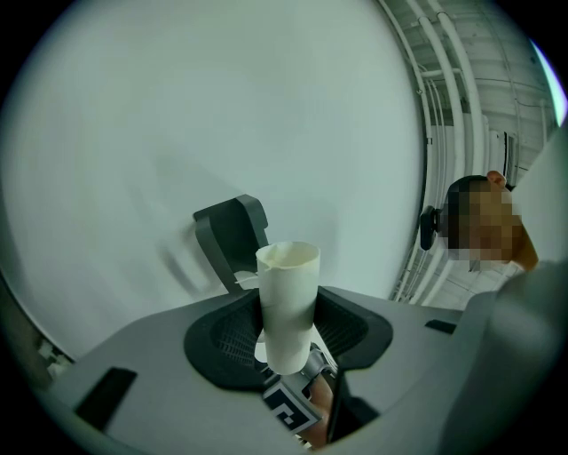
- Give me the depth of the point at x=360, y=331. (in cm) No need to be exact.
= 5
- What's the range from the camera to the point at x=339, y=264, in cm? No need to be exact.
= 45
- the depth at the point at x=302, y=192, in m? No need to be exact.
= 0.29
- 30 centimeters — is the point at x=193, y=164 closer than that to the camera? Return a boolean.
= True
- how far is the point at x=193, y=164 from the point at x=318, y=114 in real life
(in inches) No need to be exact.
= 11
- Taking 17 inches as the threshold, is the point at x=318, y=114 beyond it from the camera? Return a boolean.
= False
